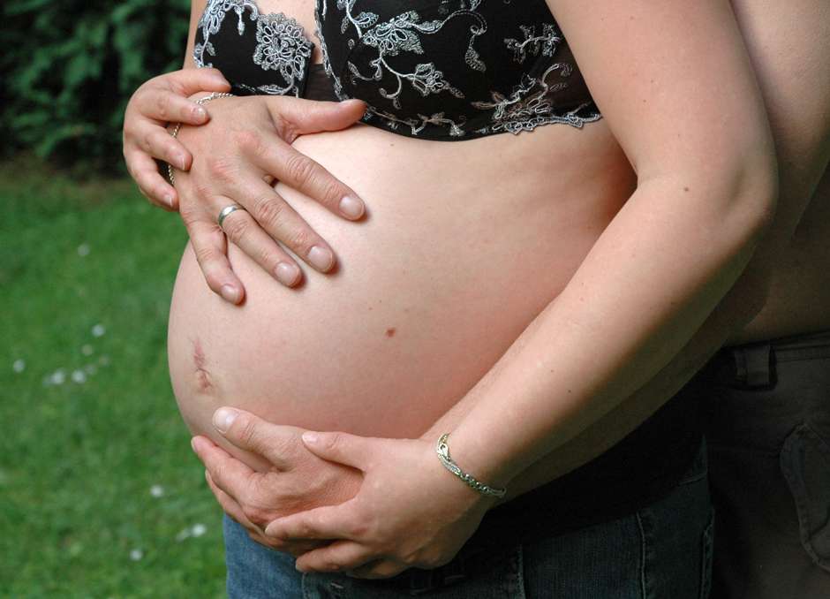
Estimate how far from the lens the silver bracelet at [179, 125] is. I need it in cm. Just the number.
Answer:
105.8
